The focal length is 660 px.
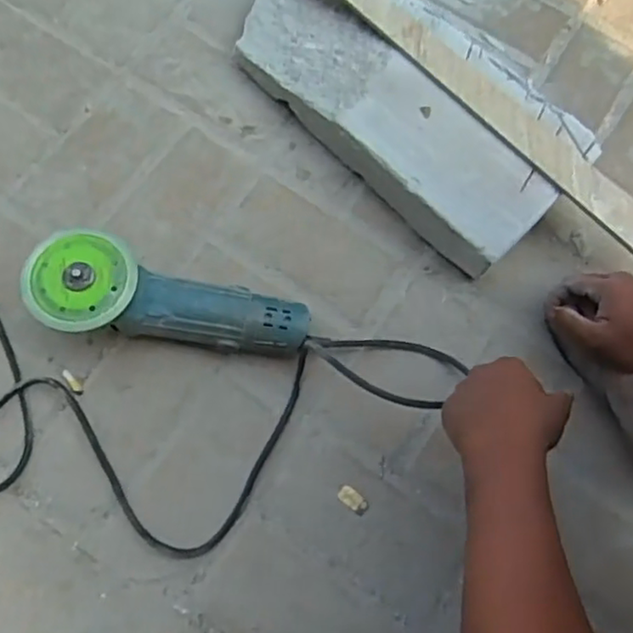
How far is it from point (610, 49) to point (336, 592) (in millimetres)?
732

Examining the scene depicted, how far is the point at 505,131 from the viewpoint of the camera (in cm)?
69.9

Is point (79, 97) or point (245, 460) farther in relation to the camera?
point (79, 97)

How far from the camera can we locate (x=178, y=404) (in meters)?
0.69

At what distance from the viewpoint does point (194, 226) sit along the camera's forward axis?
747 mm

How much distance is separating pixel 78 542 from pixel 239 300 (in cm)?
28.2

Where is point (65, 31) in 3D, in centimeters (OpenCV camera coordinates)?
(-31.7, -36.3, 82.1)

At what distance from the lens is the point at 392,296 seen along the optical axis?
73.9 cm

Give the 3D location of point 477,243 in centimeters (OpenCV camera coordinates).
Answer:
(16.6, -7.6, 66.6)

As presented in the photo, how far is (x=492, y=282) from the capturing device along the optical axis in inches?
29.14

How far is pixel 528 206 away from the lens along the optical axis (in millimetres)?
679

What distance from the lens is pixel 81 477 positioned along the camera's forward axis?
2.205 feet

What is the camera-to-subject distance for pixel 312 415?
69.2 cm

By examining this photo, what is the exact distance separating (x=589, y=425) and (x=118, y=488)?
0.49m

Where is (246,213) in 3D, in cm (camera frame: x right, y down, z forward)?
(-8.1, -12.1, 76.2)

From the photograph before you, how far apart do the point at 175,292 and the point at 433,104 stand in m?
0.34

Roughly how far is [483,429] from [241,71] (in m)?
0.56

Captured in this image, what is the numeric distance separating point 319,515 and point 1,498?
0.31 metres

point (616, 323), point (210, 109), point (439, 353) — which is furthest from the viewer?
point (210, 109)

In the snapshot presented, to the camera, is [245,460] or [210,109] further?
[210,109]

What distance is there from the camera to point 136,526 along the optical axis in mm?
655

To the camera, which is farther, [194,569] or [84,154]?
[84,154]

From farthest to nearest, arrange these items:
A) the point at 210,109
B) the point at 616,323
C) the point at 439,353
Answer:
the point at 210,109, the point at 439,353, the point at 616,323
